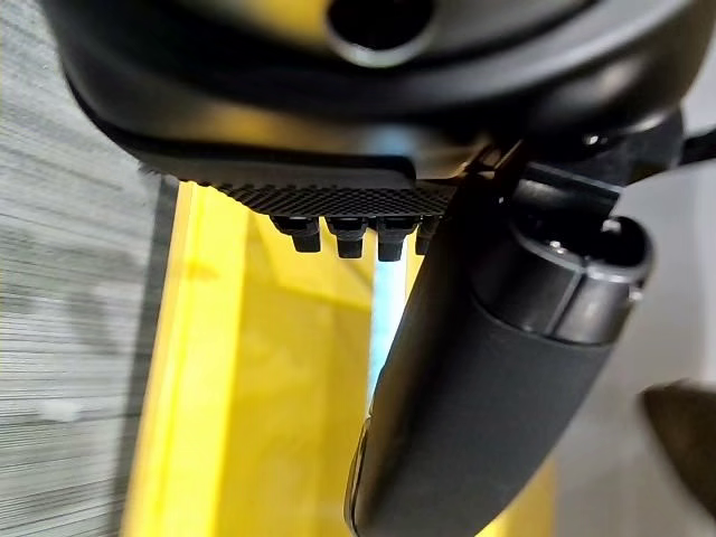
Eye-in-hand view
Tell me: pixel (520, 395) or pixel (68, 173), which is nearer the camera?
Pixel (520, 395).

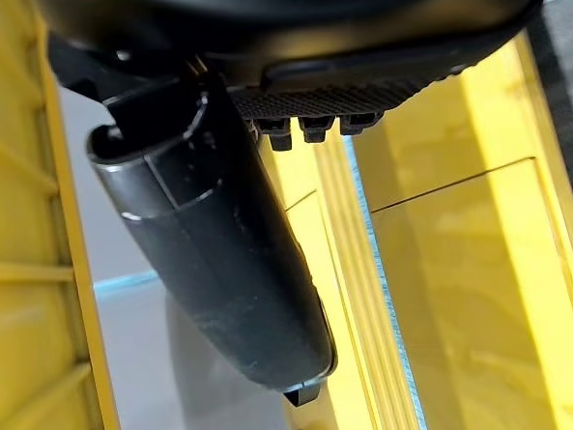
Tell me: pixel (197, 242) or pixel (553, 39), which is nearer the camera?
Pixel (197, 242).

